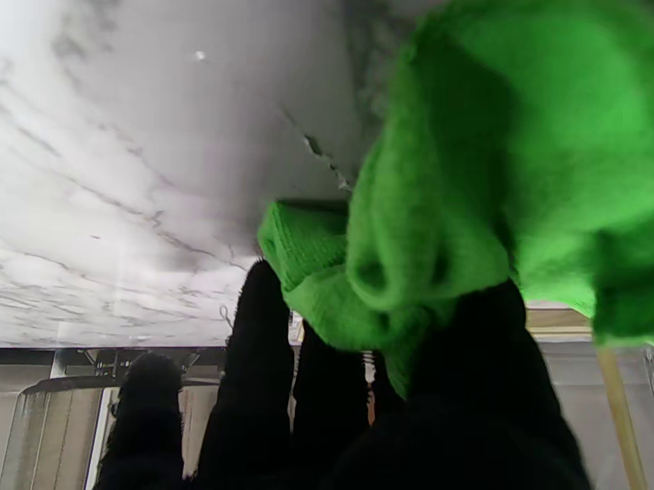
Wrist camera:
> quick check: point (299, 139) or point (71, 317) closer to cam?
Point (299, 139).
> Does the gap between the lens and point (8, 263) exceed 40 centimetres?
No.
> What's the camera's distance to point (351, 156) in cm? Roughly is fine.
9 centimetres.
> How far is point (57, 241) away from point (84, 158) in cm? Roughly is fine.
6 centimetres.
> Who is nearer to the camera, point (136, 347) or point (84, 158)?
Point (84, 158).
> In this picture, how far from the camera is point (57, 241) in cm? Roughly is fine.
13 centimetres.
